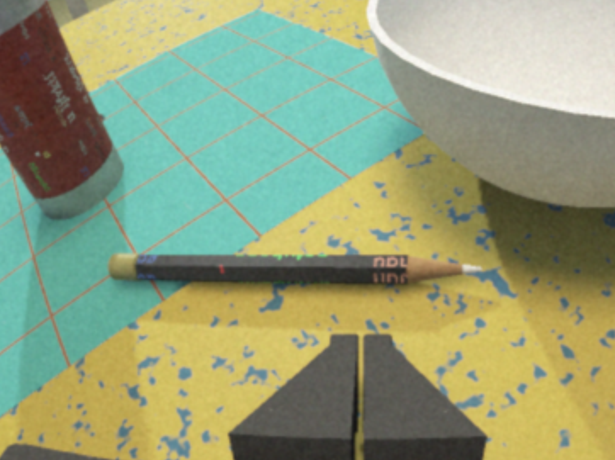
### I'd like the distance from the camera to pixel [199, 347].
About 0.174 meters

### Please give distance of the bottle near [14, 58] from the pencil near [282, 269].
About 0.144 meters

### How far from the bowl near [576, 58] is pixel [12, 218]?
About 0.313 meters

### Let me check the distance from pixel [304, 70] to pixel [247, 192].
About 0.107 meters

### What distance separates the bottle near [14, 58] from the camera?
About 0.186 meters

### For the log: distance between pixel [393, 286] and pixel [77, 365]?
About 0.122 meters

